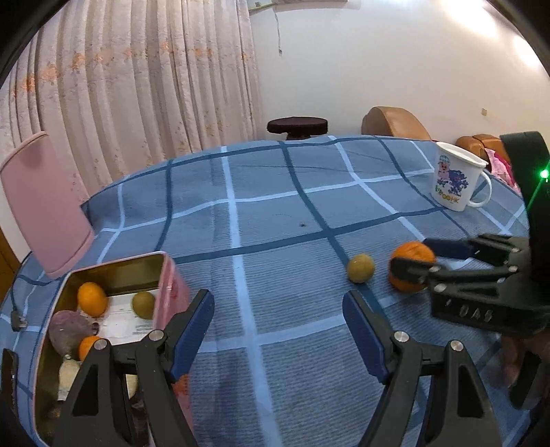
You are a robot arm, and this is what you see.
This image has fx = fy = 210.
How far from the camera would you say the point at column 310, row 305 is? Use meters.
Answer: 0.17 meters
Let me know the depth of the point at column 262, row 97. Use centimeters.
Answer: 211 centimeters
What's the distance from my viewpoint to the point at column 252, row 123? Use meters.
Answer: 2.07 meters
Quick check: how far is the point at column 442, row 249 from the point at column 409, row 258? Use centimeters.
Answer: 4 centimeters
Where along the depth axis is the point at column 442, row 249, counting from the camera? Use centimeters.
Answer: 15 centimeters
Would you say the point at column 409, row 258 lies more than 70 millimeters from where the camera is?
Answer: yes
